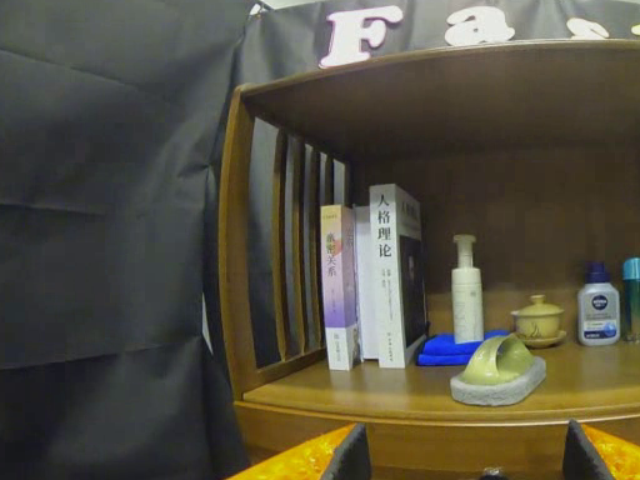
Determine whether the pump bottle at [468, 290] is positioned at a distance of less than 23 centimetres from the camera.
=> No.
which one is more distant the point at [629, 91] or the lidded cup at [536, 319]
=> That would be the lidded cup at [536, 319].
How far away from the viewer does the blue cloth at [441, 349] sit, in cm?
=> Close to 48.9 centimetres.
